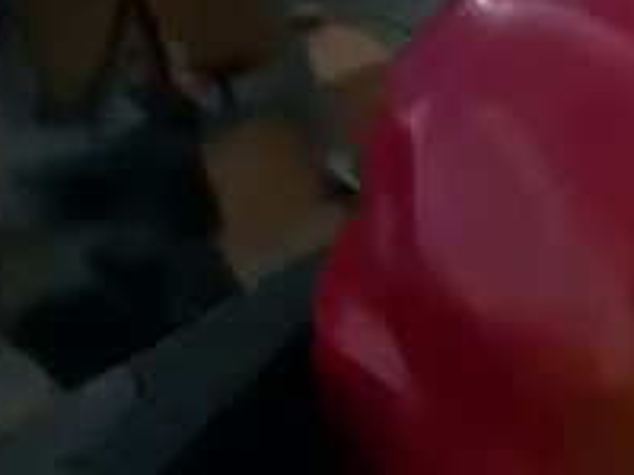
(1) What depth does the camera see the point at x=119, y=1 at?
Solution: roughly 8.3 ft
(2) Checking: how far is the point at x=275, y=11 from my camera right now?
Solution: roughly 8.5 ft
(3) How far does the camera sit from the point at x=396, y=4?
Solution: roughly 11.7 ft
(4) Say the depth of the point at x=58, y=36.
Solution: roughly 8.3 ft
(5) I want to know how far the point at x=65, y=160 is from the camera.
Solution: roughly 1.7 ft
